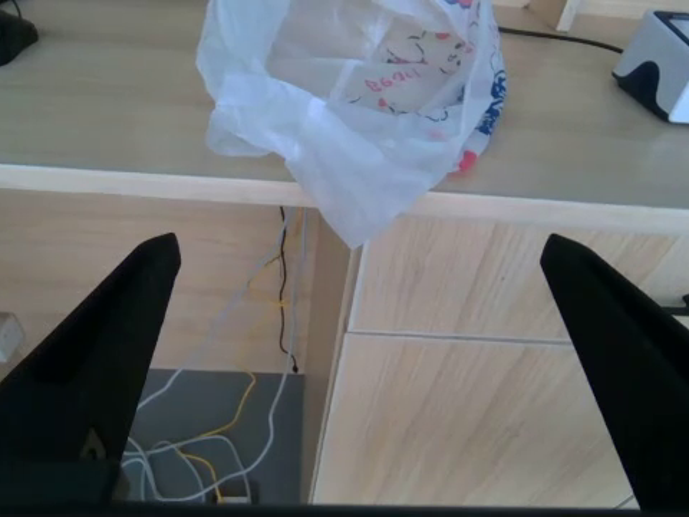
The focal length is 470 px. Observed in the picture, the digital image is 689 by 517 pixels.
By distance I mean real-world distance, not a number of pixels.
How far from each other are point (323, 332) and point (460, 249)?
251 mm

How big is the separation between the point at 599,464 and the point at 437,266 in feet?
1.424

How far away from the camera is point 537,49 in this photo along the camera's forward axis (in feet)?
1.794

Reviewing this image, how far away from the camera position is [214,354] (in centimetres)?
116.8

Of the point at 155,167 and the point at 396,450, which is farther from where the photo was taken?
the point at 396,450

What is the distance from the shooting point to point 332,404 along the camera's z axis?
1.568 ft

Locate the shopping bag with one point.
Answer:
[359,99]

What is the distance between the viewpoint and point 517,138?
37.5 cm

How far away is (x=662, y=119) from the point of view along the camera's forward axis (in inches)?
17.07

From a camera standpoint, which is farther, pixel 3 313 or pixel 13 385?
pixel 3 313

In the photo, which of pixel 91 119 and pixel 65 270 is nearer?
pixel 91 119

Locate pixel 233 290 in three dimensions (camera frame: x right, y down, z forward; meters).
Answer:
(-0.242, 0.071, 1.014)

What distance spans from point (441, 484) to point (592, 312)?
1.934ft

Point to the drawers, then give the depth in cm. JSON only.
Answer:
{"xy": [518, 375], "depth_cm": 45.1}

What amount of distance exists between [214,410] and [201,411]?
1.23 inches

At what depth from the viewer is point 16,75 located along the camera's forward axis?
14.70 inches

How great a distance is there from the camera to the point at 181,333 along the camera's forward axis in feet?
3.646

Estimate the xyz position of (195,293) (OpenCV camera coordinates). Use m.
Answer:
(-0.326, 0.078, 1.018)

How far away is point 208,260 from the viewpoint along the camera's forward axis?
0.952 metres
